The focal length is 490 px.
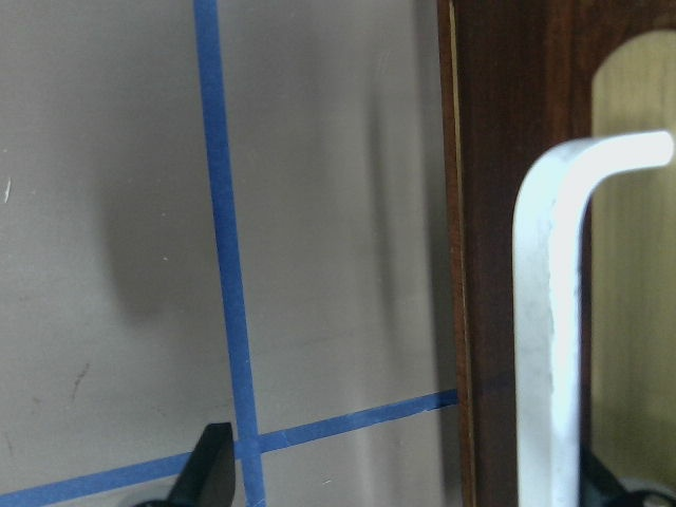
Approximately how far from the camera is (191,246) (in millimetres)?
223

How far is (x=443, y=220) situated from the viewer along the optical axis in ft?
0.879

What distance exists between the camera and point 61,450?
215mm

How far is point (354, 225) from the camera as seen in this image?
0.250 metres

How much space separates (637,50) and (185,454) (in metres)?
0.245

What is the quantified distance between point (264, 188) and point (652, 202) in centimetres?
15.6

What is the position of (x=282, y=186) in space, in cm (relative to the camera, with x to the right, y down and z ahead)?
(-2.8, -3.3, 23.4)

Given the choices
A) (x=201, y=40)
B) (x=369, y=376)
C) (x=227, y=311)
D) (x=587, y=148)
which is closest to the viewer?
(x=587, y=148)

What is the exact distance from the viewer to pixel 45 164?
0.198 meters

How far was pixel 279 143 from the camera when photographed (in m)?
0.231

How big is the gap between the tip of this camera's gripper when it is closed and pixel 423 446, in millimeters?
140

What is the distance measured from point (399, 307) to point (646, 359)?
0.138m

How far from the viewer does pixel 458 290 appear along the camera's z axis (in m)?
0.270

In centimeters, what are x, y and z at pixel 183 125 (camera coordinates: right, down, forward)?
(-6.9, -5.7, 21.4)

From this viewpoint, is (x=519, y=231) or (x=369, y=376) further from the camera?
(x=369, y=376)

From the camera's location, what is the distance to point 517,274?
0.134 m

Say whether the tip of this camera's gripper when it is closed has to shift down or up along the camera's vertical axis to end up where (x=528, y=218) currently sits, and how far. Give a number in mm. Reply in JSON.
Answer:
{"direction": "up", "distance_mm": 68}

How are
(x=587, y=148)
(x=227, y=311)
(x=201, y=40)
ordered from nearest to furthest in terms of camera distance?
(x=587, y=148)
(x=201, y=40)
(x=227, y=311)

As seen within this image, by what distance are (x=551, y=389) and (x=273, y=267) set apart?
5.70 inches

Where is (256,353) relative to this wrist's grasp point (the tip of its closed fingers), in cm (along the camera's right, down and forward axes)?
(-5.4, -0.9, 8.1)

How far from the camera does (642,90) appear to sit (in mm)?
150

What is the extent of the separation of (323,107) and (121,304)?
13.0cm

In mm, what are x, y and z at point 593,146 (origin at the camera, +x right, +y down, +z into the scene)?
(67, -29, 131)

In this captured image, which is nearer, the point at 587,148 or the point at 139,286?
the point at 587,148

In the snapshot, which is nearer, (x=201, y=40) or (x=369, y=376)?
(x=201, y=40)

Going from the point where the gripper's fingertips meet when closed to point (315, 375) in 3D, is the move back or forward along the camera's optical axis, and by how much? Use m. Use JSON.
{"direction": "forward", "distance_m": 0.094}

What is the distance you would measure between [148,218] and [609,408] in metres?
0.190
